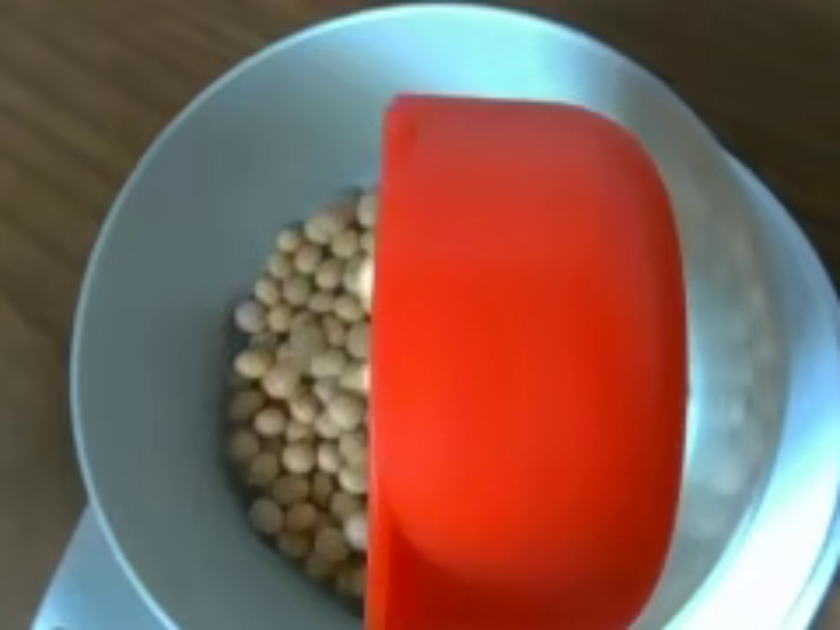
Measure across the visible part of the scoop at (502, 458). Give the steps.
Physical size: about 2.6 cm
Edge pixels: (372, 455), (680, 463)
Apparent size = sqrt((680 - 372)^2 + (463 - 455)^2) = 308 px
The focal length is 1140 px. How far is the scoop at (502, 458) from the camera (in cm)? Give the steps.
Depth = focal length * physical size / apparent size = 1140 * 2.6 / 308 = 9.6 cm
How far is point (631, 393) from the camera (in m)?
0.091
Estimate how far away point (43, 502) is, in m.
0.297
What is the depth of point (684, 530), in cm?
18.4
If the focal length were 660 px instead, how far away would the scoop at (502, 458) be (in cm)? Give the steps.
Depth = focal length * physical size / apparent size = 660 * 2.6 / 308 = 5.6 cm
